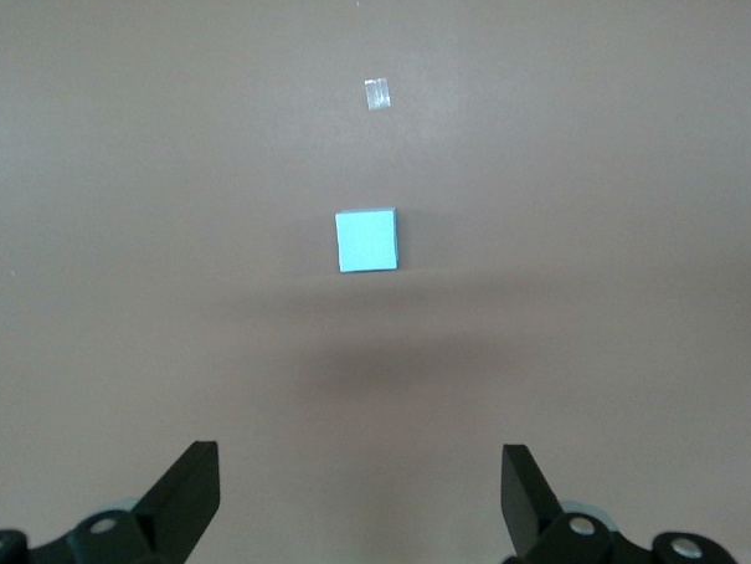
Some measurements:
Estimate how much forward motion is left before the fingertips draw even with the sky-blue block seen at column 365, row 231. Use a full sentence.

The forward offset of the sky-blue block seen at column 365, row 231 from the gripper's fingertips along the gripper's axis is 333 millimeters.

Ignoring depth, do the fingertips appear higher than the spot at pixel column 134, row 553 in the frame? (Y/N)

Y.

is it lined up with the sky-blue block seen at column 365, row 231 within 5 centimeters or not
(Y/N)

N.

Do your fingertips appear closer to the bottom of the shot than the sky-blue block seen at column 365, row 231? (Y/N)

Y.

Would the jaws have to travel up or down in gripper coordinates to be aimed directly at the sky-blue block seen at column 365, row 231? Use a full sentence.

In the gripper's frame, pointing straight at the sky-blue block seen at column 365, row 231 requires the gripper to move up.

